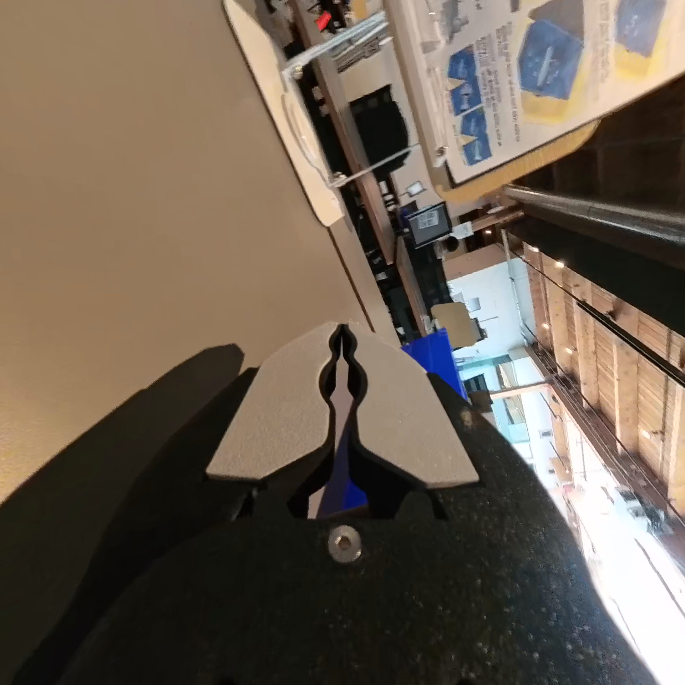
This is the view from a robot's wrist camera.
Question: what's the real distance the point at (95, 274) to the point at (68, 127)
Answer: approximately 5.9 cm

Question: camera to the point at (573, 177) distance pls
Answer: approximately 412.9 cm

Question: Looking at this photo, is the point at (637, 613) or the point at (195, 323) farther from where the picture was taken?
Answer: the point at (637, 613)

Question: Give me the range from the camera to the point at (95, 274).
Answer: approximately 10.3 cm

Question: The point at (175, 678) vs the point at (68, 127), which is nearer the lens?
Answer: the point at (175, 678)

